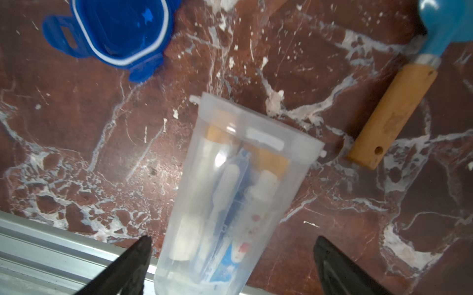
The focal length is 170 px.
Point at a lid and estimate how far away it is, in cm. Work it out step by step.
Location: (124, 27)
Edge pixels: (82, 32), (166, 32)
Size in pixels = 166 - 82 = 84 px
Real size ≈ 7.3 cm
Depth = focal length · real size / size in pixels = 170 · 7.3 / 84 = 14.8 cm
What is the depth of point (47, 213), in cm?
17.9
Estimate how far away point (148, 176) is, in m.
0.168
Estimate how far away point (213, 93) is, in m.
0.153
